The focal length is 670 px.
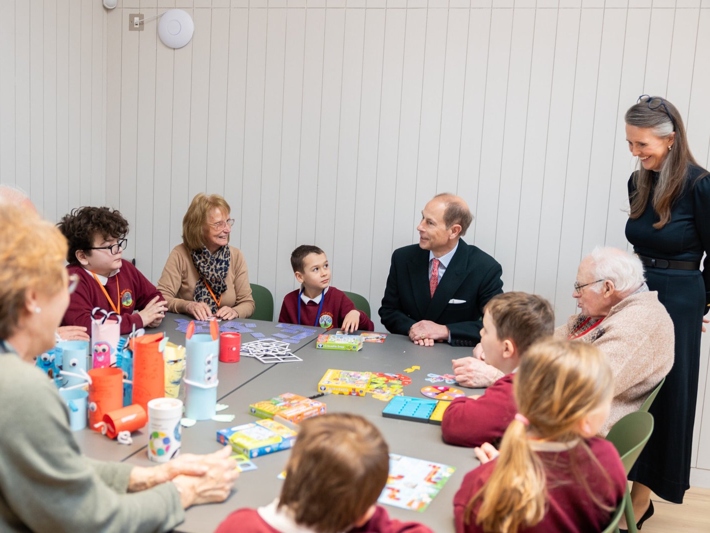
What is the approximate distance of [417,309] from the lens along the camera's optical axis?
380 centimetres

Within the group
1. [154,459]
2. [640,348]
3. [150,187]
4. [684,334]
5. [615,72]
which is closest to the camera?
[154,459]

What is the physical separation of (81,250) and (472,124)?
247 centimetres

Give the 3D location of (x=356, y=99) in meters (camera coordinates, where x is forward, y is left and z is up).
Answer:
(4.39, -0.01, 1.10)

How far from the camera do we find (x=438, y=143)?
4.31 metres

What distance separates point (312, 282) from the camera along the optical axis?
3714 millimetres

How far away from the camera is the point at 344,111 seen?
4.42 metres

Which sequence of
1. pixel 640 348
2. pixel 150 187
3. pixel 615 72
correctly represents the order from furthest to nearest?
pixel 150 187 → pixel 615 72 → pixel 640 348

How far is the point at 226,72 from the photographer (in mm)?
4571

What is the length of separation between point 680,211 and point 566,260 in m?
1.11

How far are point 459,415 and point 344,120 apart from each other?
2.83m

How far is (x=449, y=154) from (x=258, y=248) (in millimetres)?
1465

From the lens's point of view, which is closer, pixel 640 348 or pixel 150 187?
pixel 640 348

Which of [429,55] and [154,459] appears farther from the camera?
[429,55]

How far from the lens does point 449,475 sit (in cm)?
180

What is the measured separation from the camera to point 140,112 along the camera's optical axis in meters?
4.75

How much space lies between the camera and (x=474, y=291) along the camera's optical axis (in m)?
3.72

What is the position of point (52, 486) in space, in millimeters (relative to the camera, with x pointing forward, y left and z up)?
(1249, 570, -414)

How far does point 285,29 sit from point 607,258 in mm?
2753

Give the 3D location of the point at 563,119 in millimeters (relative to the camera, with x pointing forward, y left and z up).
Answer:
(4134, -1284, 906)

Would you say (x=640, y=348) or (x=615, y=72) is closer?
(x=640, y=348)

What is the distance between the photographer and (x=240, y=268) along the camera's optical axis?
4120 millimetres

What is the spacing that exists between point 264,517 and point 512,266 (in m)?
3.22
